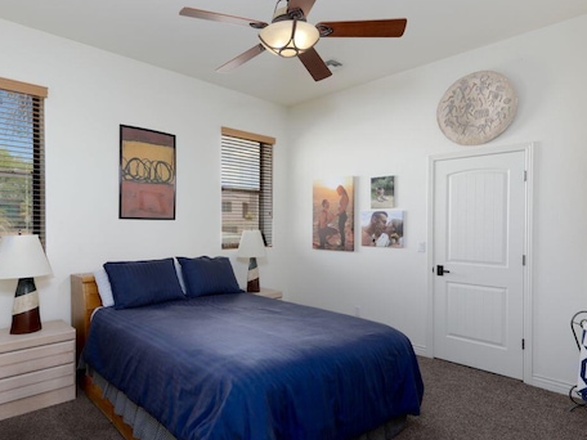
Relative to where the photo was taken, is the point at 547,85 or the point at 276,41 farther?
the point at 547,85

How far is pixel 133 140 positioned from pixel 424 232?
3031mm

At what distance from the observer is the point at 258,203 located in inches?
196

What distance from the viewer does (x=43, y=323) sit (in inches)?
115

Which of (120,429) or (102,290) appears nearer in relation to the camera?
(120,429)

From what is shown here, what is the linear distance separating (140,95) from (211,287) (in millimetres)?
2017

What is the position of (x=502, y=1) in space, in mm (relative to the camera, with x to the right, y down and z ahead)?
(1475, -1559, 3003)

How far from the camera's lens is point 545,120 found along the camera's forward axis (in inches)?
136

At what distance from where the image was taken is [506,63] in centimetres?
362

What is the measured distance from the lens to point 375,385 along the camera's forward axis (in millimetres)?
2236

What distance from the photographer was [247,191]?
481 cm

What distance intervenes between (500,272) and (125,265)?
129 inches

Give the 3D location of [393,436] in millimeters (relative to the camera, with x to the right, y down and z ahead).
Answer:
(615, 1367, 2487)

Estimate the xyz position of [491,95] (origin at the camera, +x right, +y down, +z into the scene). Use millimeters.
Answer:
(1717, -1091, 3667)

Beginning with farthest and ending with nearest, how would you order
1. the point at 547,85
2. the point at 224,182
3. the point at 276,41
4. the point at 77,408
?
the point at 224,182 > the point at 547,85 > the point at 77,408 > the point at 276,41

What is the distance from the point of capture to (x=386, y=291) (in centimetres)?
432

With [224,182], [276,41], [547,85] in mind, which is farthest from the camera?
[224,182]

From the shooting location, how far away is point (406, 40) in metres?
3.50

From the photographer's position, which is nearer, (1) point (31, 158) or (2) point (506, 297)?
(1) point (31, 158)

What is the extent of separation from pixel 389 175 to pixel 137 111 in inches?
106

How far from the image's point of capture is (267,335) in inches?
90.6

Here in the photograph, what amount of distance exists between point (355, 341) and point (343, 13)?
7.75 ft

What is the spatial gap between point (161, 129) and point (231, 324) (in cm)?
233
